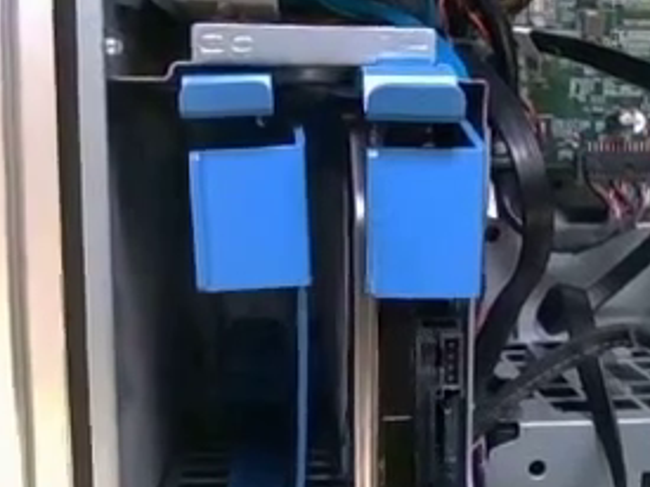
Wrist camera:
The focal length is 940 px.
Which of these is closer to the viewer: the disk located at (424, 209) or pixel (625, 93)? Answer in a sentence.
Of the two, the disk located at (424, 209) and pixel (625, 93), the one nearest the camera is the disk located at (424, 209).
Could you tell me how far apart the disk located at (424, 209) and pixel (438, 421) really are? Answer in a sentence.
Pixel (438, 421) lies at a distance from the disk located at (424, 209) of about 0.043 metres.
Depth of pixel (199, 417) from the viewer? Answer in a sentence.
Pixel (199, 417) appears at a camera distance of 0.311 metres.
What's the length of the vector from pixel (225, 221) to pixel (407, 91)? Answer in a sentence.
distance from pixel (225, 221) to pixel (407, 91) is roughly 0.040 metres
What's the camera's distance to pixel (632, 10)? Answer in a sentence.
In camera coordinates, pixel (632, 10) has a depth of 0.303 metres.
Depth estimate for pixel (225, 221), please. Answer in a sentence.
The camera depth at pixel (225, 221) is 0.170 metres.
